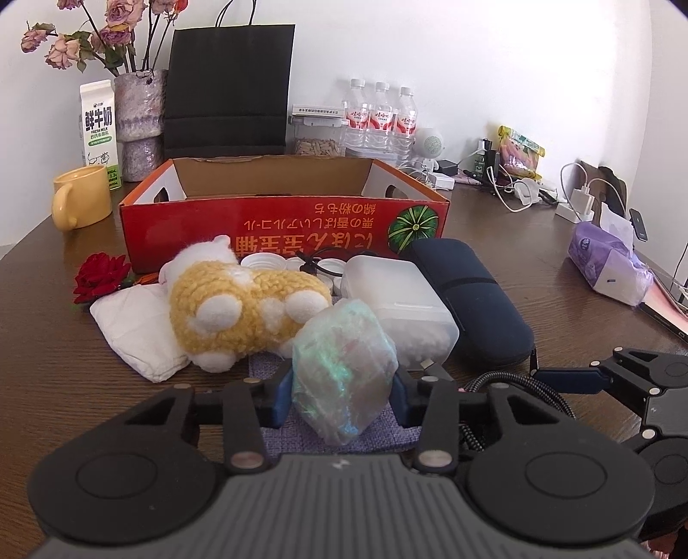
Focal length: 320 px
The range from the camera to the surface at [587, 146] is 35 inches.
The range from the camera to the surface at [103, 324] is 7 inches.
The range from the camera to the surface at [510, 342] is 8 inches.
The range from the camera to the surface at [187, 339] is 6 inches.
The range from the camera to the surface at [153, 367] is 7 inches.
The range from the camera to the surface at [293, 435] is 6 inches.
